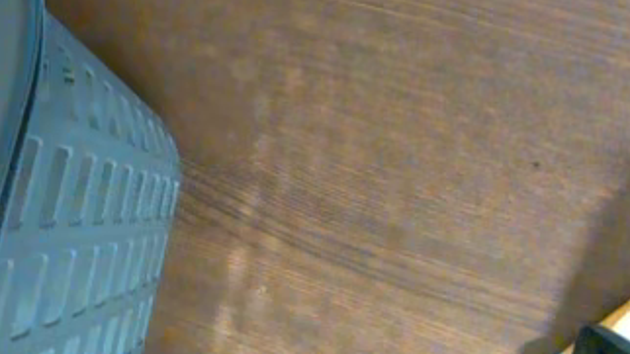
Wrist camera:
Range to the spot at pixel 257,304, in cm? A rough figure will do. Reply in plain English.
The distance between the lens and the spot at pixel 257,304 is 40 cm.

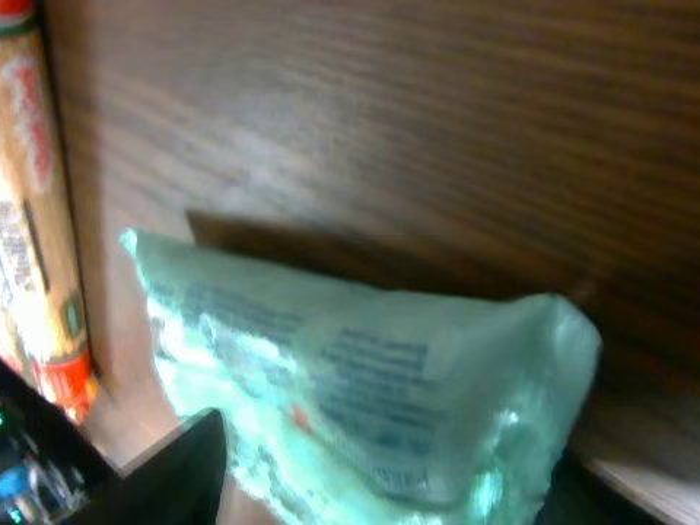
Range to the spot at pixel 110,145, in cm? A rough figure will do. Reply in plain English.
The distance between the lens and the spot at pixel 110,145 is 16 cm.

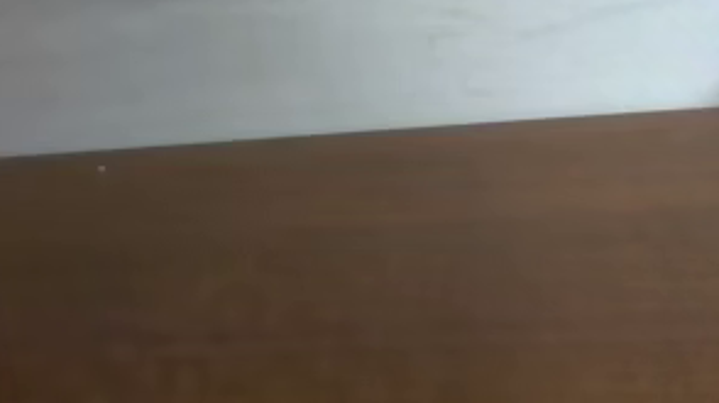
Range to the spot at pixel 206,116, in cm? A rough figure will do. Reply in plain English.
The distance between the lens and the spot at pixel 206,116 is 66 cm.

